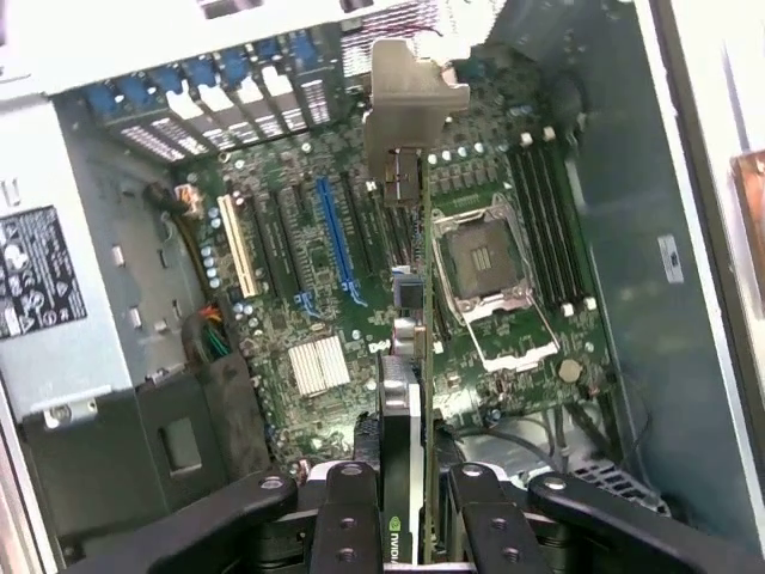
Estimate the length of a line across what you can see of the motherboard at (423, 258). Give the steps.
Real size ~ 30.7 cm
Edges: (233, 314), (576, 214)
Size in pixels = sqrt((576 - 233)**2 + (314 - 214)**2) = 357 px
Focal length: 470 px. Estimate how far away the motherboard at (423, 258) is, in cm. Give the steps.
Depth = focal length * real size / size in pixels = 470 * 30.7 / 357 = 40.4 cm
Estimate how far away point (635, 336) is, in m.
0.37
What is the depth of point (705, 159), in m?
0.26
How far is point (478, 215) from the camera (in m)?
0.40
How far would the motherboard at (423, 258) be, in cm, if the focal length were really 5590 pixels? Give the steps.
Depth = focal length * real size / size in pixels = 5590 * 30.7 / 357 = 480.7 cm
